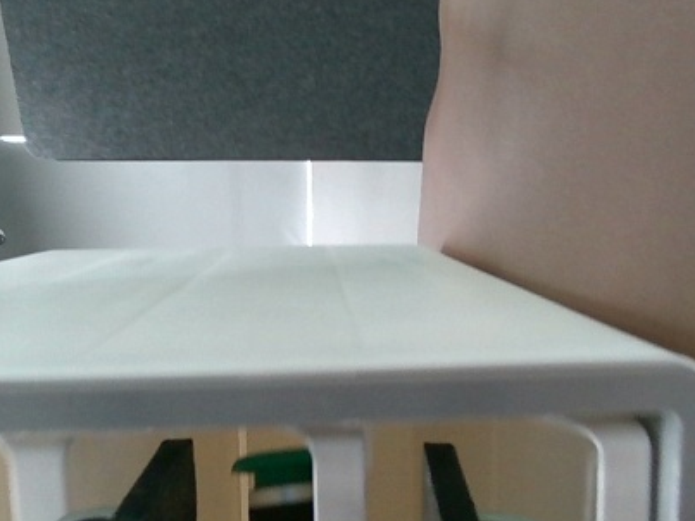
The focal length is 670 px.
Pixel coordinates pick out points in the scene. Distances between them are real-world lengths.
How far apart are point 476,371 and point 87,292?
0.17m

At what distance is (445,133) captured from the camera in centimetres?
47.3

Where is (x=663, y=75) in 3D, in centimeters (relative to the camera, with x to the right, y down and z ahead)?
(8.9, -5.2, 18.6)

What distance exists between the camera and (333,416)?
141mm

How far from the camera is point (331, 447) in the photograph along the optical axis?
0.15 m

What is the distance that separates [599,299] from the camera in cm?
22.6

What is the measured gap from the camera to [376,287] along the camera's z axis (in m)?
0.26

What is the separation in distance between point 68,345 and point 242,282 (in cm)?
12.3

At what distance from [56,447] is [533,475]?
14.8cm

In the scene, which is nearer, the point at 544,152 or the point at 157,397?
the point at 157,397

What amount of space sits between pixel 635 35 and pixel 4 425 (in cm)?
20.0

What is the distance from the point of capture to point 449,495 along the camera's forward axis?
0.13 metres

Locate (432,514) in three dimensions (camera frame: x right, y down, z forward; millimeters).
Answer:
(17, 52, 137)

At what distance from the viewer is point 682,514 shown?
15.2cm

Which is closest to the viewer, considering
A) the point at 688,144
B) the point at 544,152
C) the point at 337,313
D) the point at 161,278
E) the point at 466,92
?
the point at 688,144

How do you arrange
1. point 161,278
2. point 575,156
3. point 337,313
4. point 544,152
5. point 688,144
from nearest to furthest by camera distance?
point 688,144 < point 337,313 < point 575,156 < point 544,152 < point 161,278

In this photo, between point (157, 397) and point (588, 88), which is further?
point (588, 88)

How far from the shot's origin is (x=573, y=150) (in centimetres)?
24.9

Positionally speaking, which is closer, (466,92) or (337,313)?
(337,313)

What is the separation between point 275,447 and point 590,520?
0.11 metres

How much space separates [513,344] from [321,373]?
0.158ft

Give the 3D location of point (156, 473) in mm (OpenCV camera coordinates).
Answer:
(-40, 45, 141)

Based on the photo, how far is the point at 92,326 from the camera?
0.622 feet
